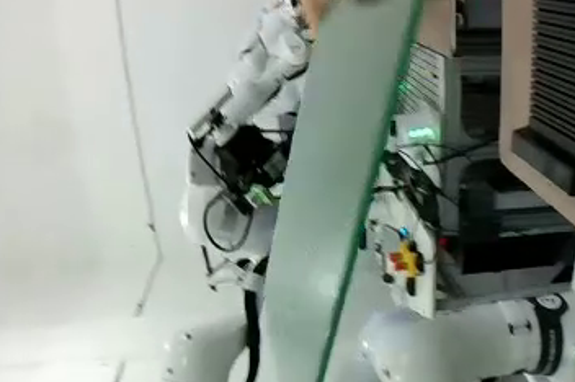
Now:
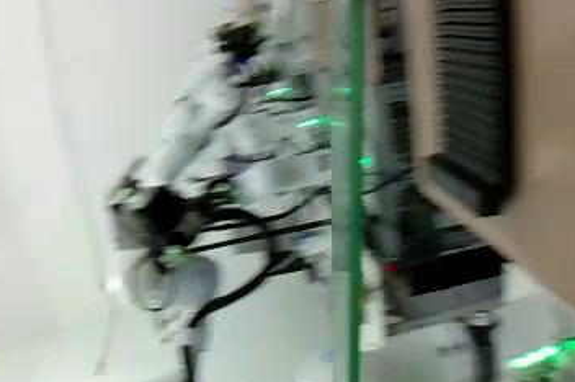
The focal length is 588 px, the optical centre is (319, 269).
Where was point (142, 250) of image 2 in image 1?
[219, 188]
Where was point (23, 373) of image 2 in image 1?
[64, 306]
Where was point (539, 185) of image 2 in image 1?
out of view
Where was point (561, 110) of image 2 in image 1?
out of view
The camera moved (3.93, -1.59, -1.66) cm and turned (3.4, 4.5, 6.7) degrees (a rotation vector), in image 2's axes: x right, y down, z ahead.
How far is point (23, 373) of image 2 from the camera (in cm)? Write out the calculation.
Match in image 1: (64, 306)
Lens distortion: too large to triangulate
Depth by eye ≈ 441.1 cm
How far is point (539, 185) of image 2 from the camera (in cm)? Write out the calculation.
Match in image 1: out of view, so can't triangulate
Depth by eye ≈ 57.5 cm
